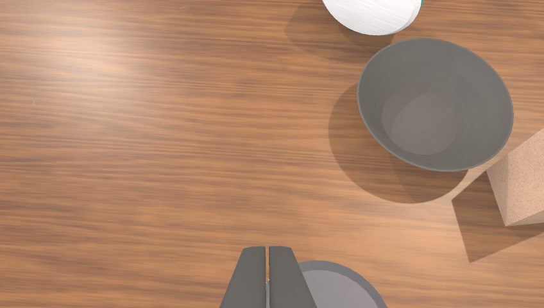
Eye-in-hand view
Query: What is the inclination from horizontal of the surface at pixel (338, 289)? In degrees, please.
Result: 0
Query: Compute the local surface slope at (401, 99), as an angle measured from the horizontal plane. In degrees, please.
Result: 0
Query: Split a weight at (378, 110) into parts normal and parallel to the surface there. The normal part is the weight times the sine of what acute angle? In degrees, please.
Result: 42
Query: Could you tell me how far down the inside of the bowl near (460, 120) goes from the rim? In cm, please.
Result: 3.2
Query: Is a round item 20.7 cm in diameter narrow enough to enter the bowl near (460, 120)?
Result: nope
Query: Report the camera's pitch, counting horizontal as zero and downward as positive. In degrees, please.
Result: 66
